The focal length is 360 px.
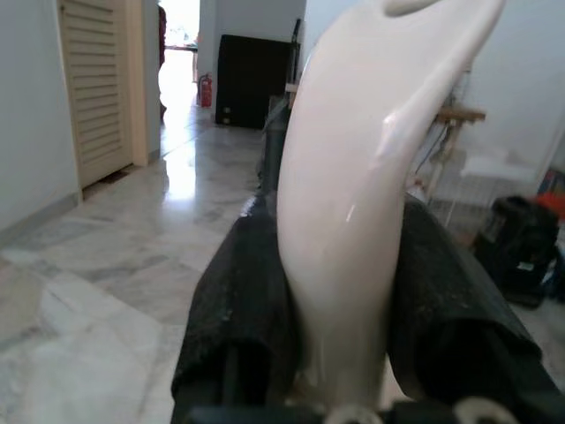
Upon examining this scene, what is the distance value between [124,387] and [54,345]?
250mm

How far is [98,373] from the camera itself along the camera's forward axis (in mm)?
911

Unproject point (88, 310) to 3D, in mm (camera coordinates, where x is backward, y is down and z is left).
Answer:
(-1098, 316, 601)

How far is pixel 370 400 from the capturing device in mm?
70

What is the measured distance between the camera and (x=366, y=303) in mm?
61

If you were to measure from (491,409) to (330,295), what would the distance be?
2.26 inches

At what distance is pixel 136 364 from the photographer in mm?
947

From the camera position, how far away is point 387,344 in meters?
0.066

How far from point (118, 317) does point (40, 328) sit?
20.3 cm

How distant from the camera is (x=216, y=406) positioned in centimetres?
7.9

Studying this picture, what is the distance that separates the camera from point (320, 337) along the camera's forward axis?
0.064m

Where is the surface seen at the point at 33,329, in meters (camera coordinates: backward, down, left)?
(-1.006, 0.342, 0.705)

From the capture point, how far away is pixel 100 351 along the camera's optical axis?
3.175ft

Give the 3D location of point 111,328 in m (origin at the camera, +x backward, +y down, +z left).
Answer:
(-1.044, 0.352, 0.504)

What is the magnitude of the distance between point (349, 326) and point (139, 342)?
109.9cm

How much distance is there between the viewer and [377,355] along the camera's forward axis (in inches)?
2.64

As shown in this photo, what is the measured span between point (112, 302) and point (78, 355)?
215mm

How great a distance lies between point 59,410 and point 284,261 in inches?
40.56
